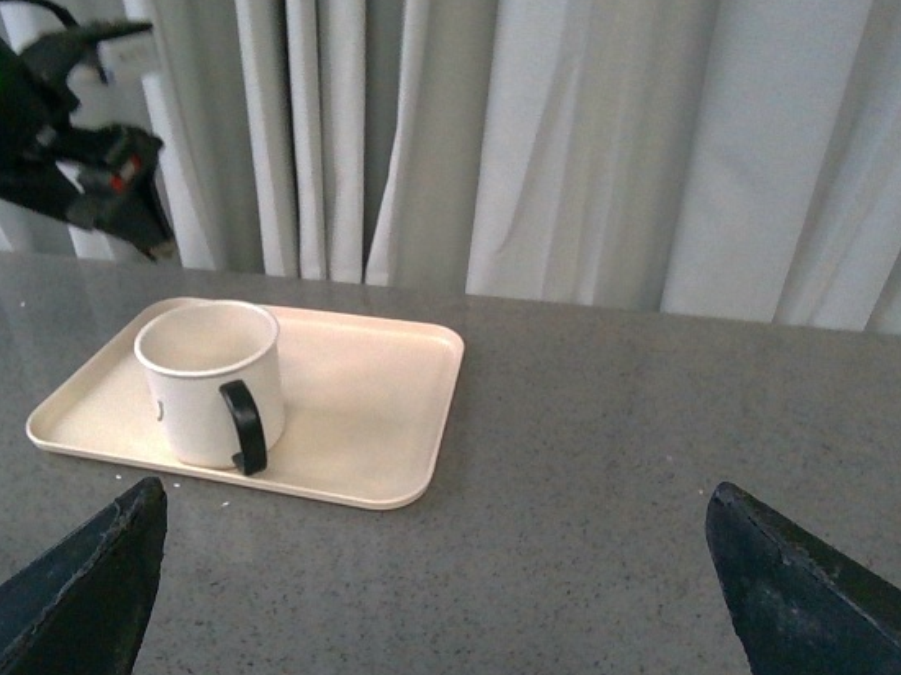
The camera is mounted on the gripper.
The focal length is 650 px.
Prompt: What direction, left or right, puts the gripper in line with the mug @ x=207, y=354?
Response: left

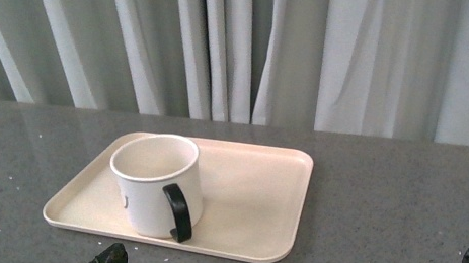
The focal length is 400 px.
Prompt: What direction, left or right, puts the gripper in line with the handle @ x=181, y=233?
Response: left

